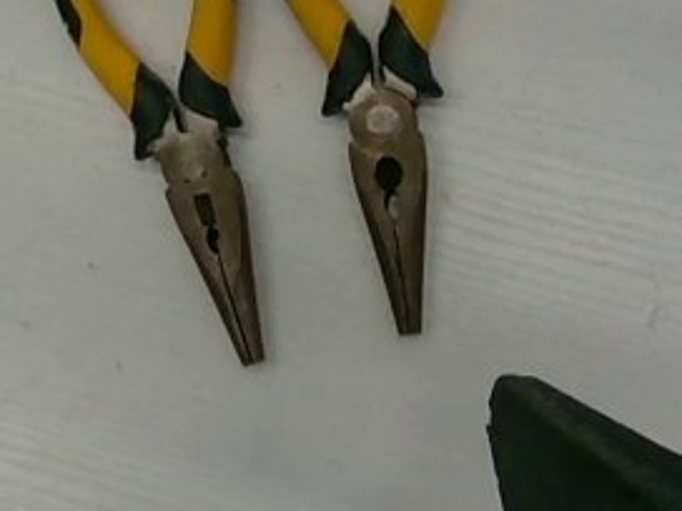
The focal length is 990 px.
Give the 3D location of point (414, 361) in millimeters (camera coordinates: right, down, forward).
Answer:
(20, 30, 282)

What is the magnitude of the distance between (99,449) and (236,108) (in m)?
0.11

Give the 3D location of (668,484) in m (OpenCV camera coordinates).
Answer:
(0.032, 0.023, 0.102)

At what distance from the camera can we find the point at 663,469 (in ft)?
0.35

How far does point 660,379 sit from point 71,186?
0.585ft

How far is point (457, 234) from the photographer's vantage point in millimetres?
284

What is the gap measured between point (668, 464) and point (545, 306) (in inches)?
6.73

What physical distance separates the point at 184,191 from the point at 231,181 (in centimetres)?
1.4

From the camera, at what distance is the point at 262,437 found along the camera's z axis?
28.4 cm

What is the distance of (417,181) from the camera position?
10.91 inches

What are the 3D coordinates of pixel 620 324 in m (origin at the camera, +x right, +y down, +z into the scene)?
(0.074, 0.019, 0.276)

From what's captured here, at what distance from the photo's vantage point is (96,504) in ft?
0.94

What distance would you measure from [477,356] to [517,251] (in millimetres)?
31

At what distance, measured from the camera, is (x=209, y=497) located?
0.932 ft

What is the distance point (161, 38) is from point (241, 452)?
0.13 metres

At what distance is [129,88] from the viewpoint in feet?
0.95

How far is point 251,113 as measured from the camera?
0.29 metres

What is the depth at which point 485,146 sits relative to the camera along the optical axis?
0.29 metres
